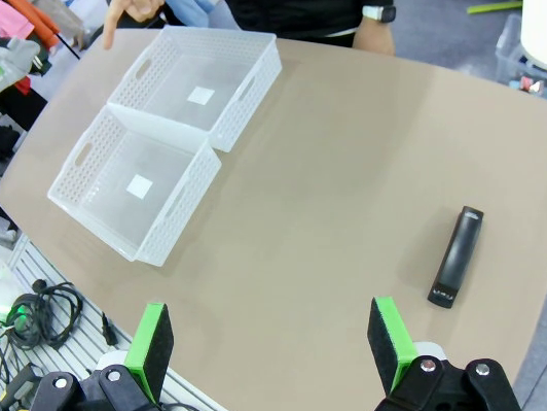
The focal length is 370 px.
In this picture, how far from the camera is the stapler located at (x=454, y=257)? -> 38.0 cm.
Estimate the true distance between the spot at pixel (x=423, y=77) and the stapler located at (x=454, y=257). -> 31.0 cm.
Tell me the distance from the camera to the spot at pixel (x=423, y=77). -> 54.3 cm.
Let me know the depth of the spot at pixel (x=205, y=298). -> 51.6 cm.
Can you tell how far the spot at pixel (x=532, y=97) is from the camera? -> 46.7 cm.
